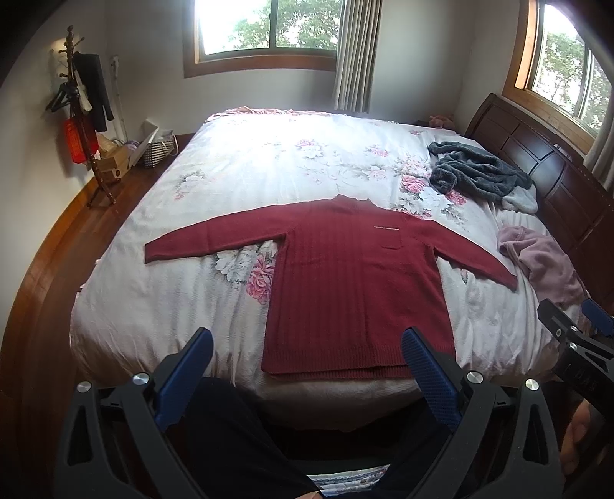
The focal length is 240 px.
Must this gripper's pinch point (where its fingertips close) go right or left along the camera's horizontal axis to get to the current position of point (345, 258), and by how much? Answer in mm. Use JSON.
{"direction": "right", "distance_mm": 106}

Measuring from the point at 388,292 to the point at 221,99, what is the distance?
2.27 meters

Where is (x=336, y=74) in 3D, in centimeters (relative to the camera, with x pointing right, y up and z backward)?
(23.9, 155.6, -152.3)

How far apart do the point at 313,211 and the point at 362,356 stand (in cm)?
49.3

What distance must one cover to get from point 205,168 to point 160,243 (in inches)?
19.07

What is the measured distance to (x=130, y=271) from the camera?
562 mm

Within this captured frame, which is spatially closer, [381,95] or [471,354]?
[471,354]

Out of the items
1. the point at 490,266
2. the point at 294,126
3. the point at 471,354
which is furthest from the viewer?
the point at 294,126

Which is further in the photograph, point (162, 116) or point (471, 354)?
point (162, 116)

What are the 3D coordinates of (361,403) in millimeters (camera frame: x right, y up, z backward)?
(121, -321, -455)

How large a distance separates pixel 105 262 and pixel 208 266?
0.41m

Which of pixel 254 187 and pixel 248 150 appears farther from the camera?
pixel 248 150

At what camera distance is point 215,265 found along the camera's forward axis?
1.998 ft

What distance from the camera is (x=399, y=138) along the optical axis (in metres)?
1.28

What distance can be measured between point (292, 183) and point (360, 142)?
57.2 centimetres

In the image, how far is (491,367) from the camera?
1.501 feet

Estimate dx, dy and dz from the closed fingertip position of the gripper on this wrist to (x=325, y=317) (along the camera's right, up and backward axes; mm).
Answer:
(41, -96, -406)

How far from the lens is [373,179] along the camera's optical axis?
38.35 inches

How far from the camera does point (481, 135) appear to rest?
129.8 cm

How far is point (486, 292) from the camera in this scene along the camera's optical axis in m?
0.60

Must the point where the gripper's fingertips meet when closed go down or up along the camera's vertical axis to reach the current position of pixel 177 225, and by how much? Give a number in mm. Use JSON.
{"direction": "up", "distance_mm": 153}

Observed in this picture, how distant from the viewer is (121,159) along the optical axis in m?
1.61

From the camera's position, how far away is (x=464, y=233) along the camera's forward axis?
0.77 m

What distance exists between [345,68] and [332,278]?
6.091 ft

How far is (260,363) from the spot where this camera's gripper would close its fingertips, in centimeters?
39.8

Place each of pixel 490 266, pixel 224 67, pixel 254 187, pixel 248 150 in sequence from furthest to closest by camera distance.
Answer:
pixel 224 67 > pixel 248 150 > pixel 254 187 > pixel 490 266

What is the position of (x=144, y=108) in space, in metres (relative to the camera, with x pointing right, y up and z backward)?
(-1.746, 1.635, -1.689)
